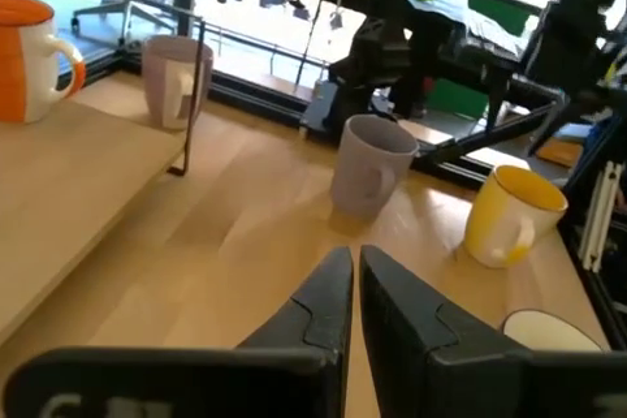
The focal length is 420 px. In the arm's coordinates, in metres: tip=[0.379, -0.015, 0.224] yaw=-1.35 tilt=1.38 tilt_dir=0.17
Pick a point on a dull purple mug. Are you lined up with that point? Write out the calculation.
Dull purple mug: pixel (359, 168)
Where the gripper would land if lowered vertically: below the picture
Error right in the picture: about 0.080 m
Error up in the picture: about 0.328 m
Picture right, in the arm's axes = (cos(yaw), sin(yaw)) = (cos(-1.35), sin(-1.35)) = (0.219, -0.976)
Picture up, in the arm's axes = (-sin(yaw), cos(yaw)) = (0.976, 0.219)
Move = error right * picture right + error up * picture up = 0.080 * (0.219, -0.976) + 0.328 * (0.976, 0.219) = (0.338, -0.006) m
Goal = tip + move = (0.379, -0.015) + (0.338, -0.006) = (0.717, -0.021) m
Distance to move = sqrt(0.338^2 + (-0.006)^2) = 0.338 m
Lined up (within 0.02 m)? 0.338 >= 0.02, so no
